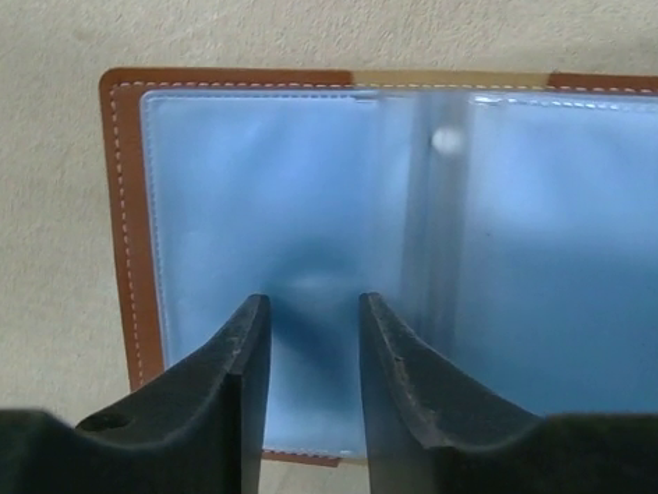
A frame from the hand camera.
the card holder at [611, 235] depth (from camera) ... 13 cm
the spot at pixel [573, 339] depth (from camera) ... 14 cm
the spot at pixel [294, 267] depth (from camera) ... 14 cm
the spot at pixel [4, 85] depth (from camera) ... 15 cm
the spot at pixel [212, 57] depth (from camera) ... 14 cm
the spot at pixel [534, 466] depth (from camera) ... 4 cm
